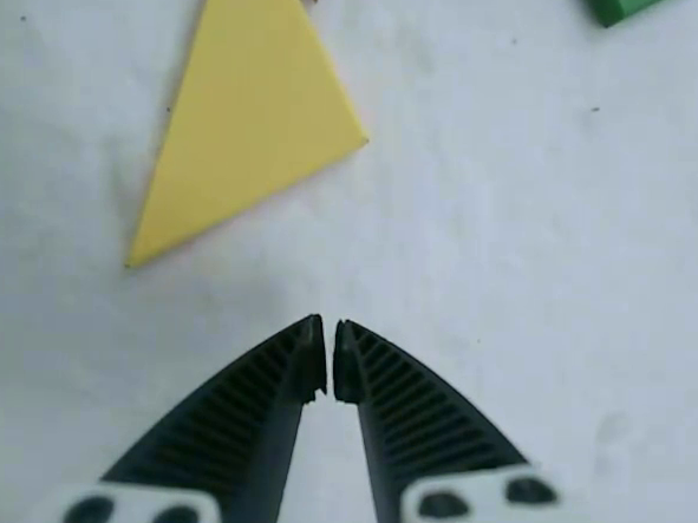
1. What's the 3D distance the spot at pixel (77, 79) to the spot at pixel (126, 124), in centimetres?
1.7
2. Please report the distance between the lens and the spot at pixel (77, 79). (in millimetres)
141
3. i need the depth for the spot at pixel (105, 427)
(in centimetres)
15.1
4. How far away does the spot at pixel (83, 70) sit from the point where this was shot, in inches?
5.6
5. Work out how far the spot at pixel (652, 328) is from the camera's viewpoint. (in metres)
0.177
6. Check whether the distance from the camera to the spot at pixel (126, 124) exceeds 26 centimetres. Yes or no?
No
